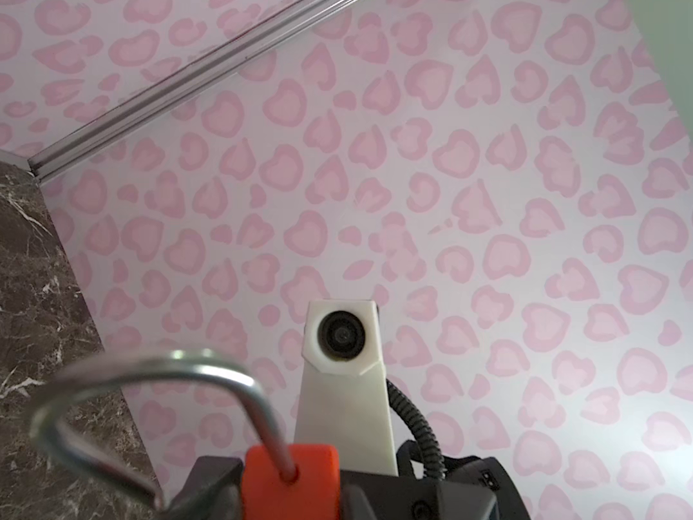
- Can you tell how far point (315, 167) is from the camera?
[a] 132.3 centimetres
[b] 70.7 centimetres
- b
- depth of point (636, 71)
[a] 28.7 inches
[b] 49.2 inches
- a
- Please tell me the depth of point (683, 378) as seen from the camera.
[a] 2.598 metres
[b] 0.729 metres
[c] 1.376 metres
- b
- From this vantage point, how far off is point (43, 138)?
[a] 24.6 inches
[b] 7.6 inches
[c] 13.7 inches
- a
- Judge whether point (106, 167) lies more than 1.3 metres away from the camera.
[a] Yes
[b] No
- b
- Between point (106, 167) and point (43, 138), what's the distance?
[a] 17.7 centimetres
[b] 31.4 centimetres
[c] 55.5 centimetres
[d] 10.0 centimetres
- d
